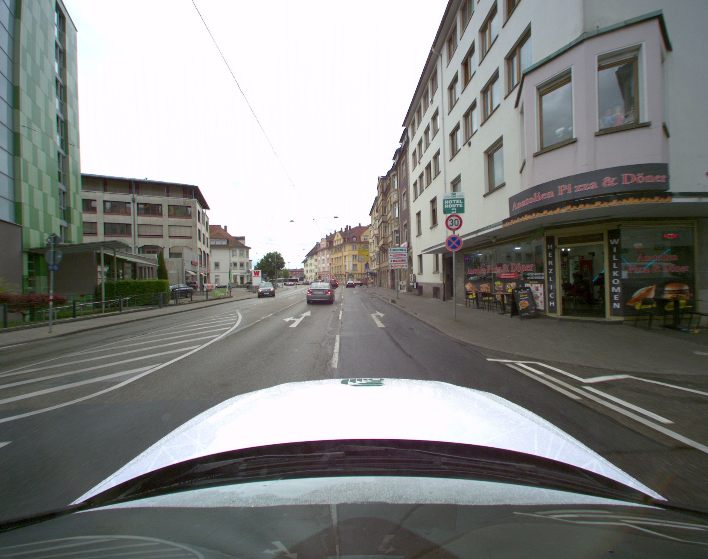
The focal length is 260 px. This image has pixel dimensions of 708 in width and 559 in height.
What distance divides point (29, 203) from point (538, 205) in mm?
25867

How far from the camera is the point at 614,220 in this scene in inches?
286

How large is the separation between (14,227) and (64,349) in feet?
47.0

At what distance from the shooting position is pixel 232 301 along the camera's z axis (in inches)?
930

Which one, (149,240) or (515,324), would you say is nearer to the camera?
(515,324)

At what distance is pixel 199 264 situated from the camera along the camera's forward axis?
44.0 m

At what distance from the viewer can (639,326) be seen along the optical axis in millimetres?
6799

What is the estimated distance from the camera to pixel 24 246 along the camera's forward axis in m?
15.1

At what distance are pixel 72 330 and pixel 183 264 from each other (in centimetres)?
2498

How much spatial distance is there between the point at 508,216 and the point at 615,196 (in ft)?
8.24

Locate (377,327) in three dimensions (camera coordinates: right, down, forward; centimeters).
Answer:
(61, 161, 870)

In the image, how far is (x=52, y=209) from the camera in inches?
707

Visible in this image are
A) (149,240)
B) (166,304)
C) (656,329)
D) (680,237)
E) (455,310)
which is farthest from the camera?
(149,240)

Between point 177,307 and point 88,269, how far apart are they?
6602mm

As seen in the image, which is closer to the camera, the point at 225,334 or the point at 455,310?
the point at 225,334

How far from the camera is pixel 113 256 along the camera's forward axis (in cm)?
2123

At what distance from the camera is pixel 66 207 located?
20.2m

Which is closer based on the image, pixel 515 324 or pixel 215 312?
pixel 515 324

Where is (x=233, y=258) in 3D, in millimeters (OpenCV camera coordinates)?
(-33830, -5280, 71634)

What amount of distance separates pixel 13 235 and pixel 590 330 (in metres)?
26.0

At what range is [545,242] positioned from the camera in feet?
27.4

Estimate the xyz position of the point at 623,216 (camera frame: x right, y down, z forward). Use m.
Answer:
(7.23, -1.66, 7.23)

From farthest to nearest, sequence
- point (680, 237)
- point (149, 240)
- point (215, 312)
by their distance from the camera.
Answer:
1. point (149, 240)
2. point (215, 312)
3. point (680, 237)
